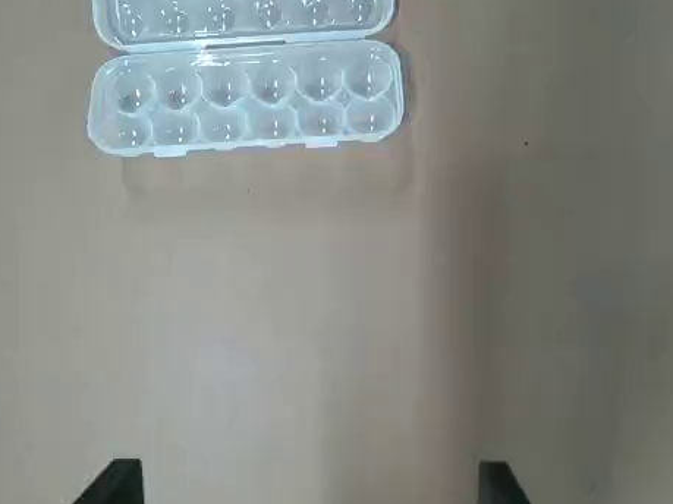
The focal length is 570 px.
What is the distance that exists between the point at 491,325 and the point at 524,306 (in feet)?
0.132

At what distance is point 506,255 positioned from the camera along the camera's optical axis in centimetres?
60.9

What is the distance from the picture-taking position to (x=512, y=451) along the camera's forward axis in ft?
2.030

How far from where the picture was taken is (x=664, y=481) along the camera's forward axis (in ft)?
2.018

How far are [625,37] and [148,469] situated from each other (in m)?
0.696

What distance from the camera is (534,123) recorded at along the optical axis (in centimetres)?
60.1

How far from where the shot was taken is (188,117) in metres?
0.594

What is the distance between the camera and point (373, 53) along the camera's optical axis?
0.590 metres

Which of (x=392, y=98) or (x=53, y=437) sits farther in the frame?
(x=53, y=437)

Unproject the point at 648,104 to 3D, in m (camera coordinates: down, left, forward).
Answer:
(-0.154, -0.327, 0.596)

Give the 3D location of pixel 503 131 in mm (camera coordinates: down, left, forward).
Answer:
(-127, -176, 602)

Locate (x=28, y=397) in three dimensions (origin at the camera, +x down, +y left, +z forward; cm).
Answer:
(16.5, 34.7, 63.2)

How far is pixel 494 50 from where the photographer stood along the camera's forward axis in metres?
0.598

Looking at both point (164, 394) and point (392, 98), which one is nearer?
point (392, 98)

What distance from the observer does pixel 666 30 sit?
0.592 metres

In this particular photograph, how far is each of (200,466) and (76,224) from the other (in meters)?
0.300

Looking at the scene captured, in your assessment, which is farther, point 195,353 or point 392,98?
point 195,353

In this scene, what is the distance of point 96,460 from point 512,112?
0.599 meters

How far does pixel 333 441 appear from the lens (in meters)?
0.625

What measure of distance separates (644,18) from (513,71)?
14.3 cm

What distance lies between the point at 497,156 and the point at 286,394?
0.344m
